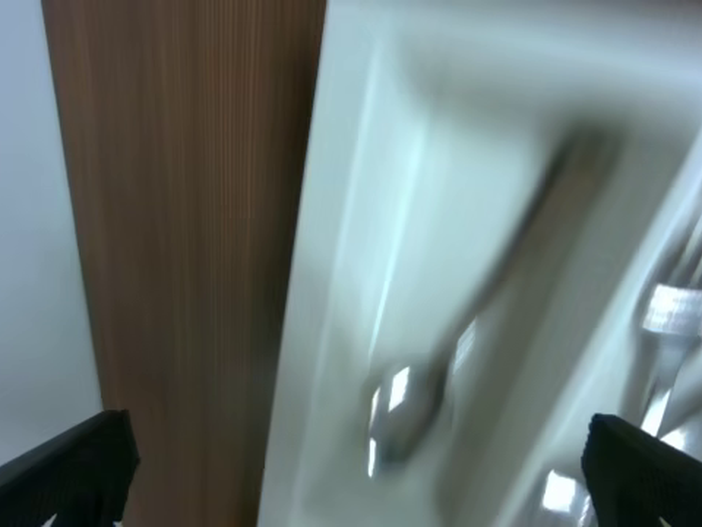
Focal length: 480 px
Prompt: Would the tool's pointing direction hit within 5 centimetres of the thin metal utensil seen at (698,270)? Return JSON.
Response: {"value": false}

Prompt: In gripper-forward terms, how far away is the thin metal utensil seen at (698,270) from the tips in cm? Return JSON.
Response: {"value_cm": 9.3}

